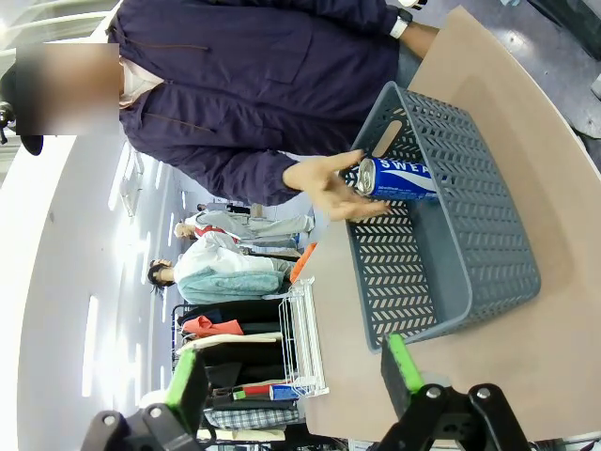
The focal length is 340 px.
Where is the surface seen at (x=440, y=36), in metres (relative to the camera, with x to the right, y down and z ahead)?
(0.264, -0.363, 0.510)

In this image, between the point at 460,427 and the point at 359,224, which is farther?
the point at 359,224

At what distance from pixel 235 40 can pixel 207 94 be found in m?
0.116

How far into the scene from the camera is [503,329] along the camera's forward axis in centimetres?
38.6

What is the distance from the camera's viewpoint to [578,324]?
0.268m

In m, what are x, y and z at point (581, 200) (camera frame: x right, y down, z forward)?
(0.311, -0.039, 0.278)

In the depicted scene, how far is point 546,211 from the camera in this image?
1.077 feet

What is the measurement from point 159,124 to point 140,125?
43 millimetres

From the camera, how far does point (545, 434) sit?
0.899 feet

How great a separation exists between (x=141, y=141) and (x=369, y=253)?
1.709ft

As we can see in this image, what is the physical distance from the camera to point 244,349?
1.538 m

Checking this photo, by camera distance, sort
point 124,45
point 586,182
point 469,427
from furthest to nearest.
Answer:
point 124,45, point 586,182, point 469,427

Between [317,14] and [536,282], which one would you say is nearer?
[536,282]

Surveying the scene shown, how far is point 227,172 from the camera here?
2.256 ft

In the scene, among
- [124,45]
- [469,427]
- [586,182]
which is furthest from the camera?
[124,45]

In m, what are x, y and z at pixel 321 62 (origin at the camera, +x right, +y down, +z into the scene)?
(0.049, -0.324, 0.583)

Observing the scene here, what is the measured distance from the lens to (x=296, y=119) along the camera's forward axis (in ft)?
2.149

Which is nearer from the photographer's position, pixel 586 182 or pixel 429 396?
pixel 429 396

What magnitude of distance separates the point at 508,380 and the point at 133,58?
0.811 meters

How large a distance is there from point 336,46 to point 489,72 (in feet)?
0.951

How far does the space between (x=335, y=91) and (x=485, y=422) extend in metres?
0.642

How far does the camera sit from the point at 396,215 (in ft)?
1.923

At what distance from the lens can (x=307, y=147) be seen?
71.3cm
